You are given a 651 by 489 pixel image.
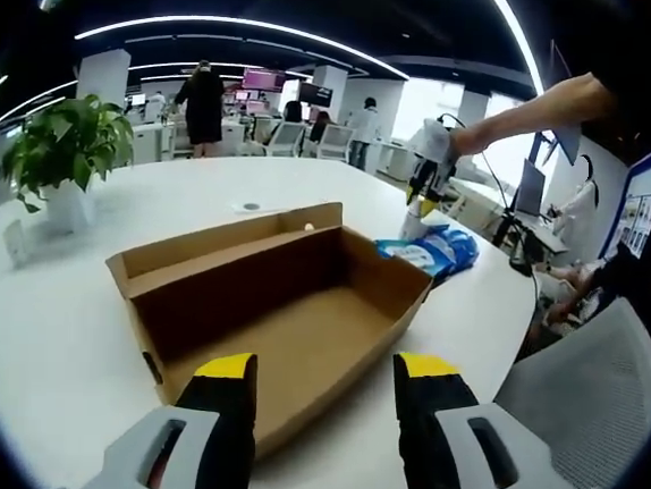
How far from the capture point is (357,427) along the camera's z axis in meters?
0.181

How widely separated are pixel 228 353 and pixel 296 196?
0.513 m

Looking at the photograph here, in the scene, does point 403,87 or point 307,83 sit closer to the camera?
point 307,83

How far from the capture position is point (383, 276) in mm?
315

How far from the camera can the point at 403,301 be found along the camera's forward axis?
303 mm

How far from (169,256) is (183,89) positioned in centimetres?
283.1

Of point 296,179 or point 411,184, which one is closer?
point 411,184

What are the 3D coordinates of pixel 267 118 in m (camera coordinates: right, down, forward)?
(-0.830, -1.792, 3.003)

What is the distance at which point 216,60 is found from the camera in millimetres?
4274

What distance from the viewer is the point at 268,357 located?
23.2 cm

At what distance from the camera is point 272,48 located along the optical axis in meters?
4.182

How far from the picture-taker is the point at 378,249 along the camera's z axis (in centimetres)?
31.2

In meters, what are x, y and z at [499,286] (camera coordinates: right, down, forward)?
(0.417, 0.098, 0.457)

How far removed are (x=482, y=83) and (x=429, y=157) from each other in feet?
17.464

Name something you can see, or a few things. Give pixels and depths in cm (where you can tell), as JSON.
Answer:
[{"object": "blue bulge", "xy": [432, 251], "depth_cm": 46.6}, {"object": "white desk", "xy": [47, 321]}]

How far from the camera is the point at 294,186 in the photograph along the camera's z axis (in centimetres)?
74.4

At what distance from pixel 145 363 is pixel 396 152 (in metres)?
4.977

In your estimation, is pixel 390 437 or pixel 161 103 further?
pixel 161 103
